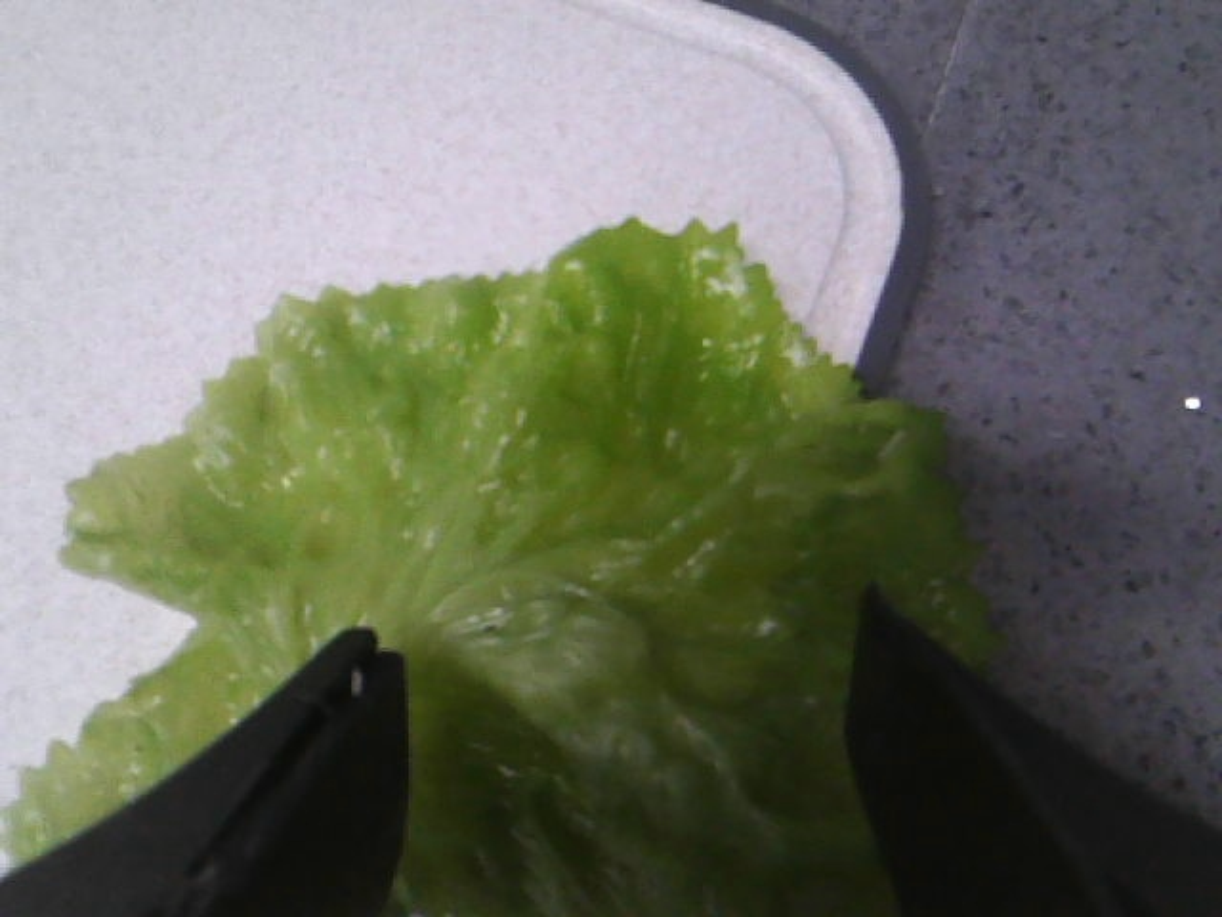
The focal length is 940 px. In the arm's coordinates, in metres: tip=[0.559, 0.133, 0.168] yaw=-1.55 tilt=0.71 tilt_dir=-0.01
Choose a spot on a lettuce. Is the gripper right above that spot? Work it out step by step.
Lettuce: pixel (592, 486)
Spot straight below the gripper: (629, 694)
Offset right in the image ≈ -0.003 m
Offset up in the image ≈ 0.030 m
Image right, in the arm's axes = (cos(yaw), sin(yaw)) = (cos(-1.55), sin(-1.55)) = (0.021, -1.000)
Image up, in the arm's axes = (-sin(yaw), cos(yaw)) = (1.000, 0.021)
Move = offset right × image right + offset up × image up = -0.003 × (0.021, -1.000) + 0.030 × (1.000, 0.021) = (0.030, 0.004) m
Target = tip + move = (0.559, 0.133) + (0.030, 0.004) = (0.589, 0.137) m
Length of the move = √(0.030² + 0.004²) = 0.030 m
Lined up (within 0.02 m)? 0.030 ≥ 0.02, so no
